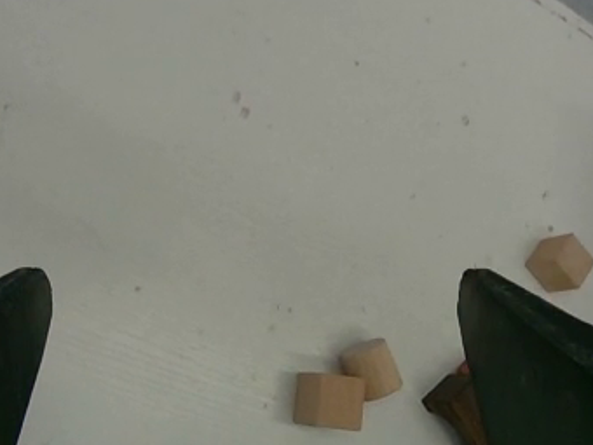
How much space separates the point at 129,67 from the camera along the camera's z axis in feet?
1.342

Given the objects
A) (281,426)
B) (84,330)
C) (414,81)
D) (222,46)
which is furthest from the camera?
(414,81)

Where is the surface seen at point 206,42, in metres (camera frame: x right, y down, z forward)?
(-0.058, -0.116, 0.436)

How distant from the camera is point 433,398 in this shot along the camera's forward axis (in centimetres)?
44.3

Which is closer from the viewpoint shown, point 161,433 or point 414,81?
point 161,433

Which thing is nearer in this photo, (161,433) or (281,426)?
(161,433)

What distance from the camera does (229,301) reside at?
40.6cm

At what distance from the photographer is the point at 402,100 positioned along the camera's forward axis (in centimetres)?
49.6

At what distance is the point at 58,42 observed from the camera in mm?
393

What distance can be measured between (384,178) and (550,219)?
154 millimetres

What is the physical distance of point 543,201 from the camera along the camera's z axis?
53.7 cm

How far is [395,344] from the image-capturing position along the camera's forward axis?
45.1 cm

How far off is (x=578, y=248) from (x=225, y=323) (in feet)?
0.887

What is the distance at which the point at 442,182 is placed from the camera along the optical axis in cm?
49.6

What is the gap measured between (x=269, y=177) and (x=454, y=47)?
201 mm

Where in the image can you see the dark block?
(461, 416)

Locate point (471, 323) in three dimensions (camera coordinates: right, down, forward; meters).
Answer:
(0.037, 0.021, 0.144)

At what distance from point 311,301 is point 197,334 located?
0.252 feet
